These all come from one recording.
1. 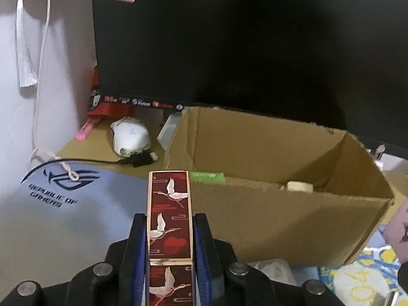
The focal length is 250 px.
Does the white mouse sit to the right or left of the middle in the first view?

left

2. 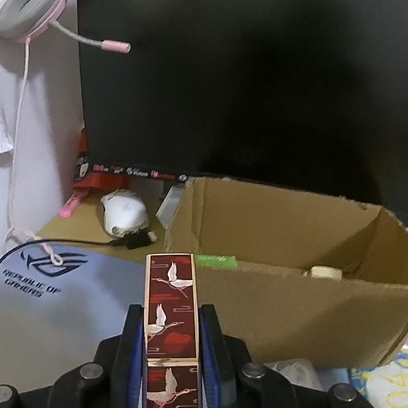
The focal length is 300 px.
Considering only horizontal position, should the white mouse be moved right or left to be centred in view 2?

right

